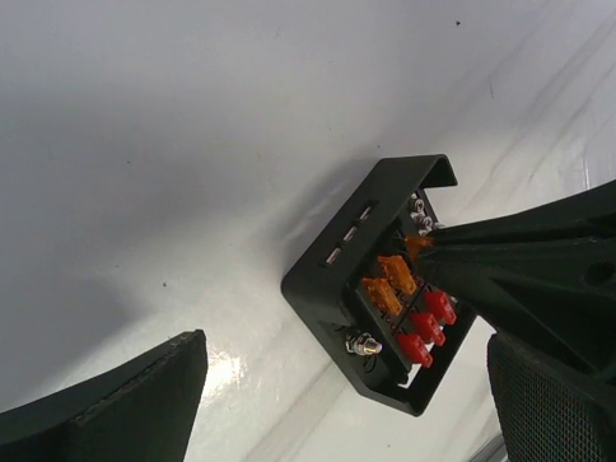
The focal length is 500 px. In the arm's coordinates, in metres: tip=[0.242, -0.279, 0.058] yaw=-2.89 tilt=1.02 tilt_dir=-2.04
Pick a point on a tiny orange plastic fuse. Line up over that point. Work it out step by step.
Tiny orange plastic fuse: at (395, 267)
Spot straight below the gripper: (231, 310)
Error right in the picture ≈ 0.054 m
Error up in the picture ≈ 0.013 m
Picture right, in the arm's axes = (cos(yaw), sin(yaw)) = (cos(-2.89), sin(-2.89)) = (-0.969, -0.249)
Picture up, in the arm's axes = (-sin(yaw), cos(yaw)) = (0.249, -0.969)
Move = error right × picture right + error up × picture up = 0.054 × (-0.969, -0.249) + 0.013 × (0.249, -0.969) = (-0.049, -0.026) m
New position = tip + move = (0.242, -0.279) + (-0.049, -0.026) = (0.193, -0.305) m
Length of the move = √((-0.049)² + (-0.026)²) = 0.055 m
Already lined up (within 0.02 m)? 0.055 ≥ 0.02, so no
